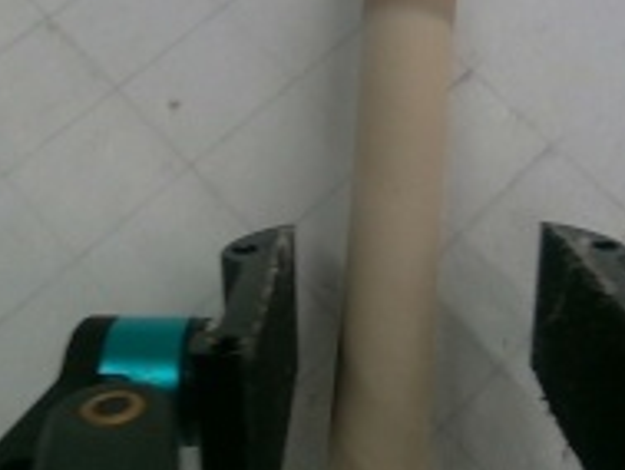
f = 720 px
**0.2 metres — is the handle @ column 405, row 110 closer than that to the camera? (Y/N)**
Y.

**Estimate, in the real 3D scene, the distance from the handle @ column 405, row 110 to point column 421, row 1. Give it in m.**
0.021

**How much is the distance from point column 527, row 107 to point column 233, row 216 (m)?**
0.055

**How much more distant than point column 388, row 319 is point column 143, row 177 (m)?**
0.032

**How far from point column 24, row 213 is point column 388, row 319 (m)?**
0.066

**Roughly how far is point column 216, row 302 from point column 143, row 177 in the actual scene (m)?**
0.025

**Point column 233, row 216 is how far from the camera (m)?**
0.120

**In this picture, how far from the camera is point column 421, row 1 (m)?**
0.123

